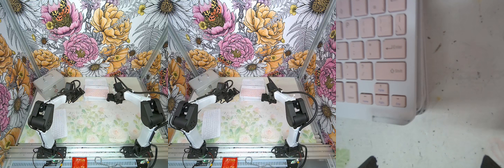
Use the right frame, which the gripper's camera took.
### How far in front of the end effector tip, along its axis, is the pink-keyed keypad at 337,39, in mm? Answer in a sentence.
The fingertips would draw level with the pink-keyed keypad at 337,39 after a forward move of 61 mm.

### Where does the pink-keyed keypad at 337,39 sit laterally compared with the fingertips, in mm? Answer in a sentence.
To be in line with the pink-keyed keypad at 337,39, the fingertips should slide 90 mm to the left.

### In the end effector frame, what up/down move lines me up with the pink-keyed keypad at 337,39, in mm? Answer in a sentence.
In the wrist camera image, the vertical offset of the pink-keyed keypad at 337,39 from the gripper's pointing line is 82 mm up.

